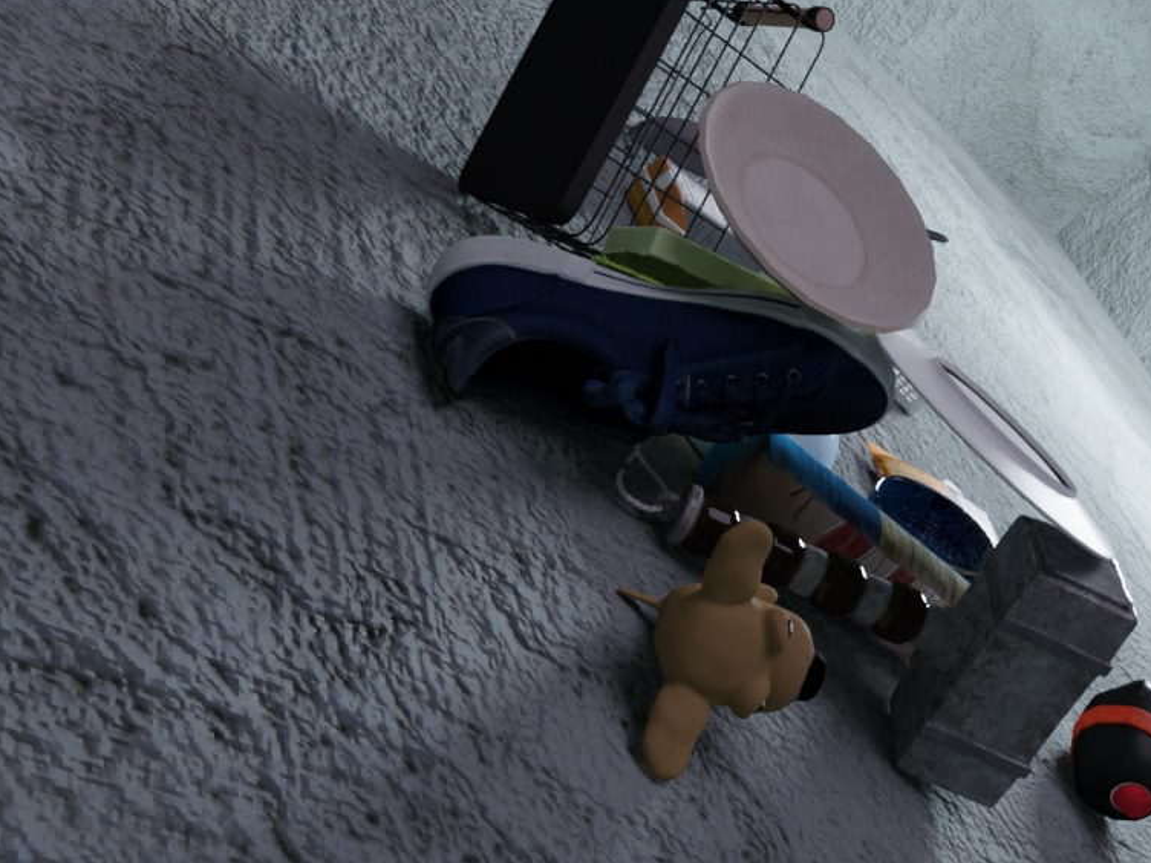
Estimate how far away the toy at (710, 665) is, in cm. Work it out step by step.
Endpoints: (641, 760), (821, 656)
Actual size ≈ 10.9 cm
Size in pixels = √((821 - 641)² + (760 - 656)²) = 208 px
Focal length ≈ 1400 px
Distance from the camera = focal length × actual size / size in pixels = 1400 × 10.9 / 208 = 73.4 cm
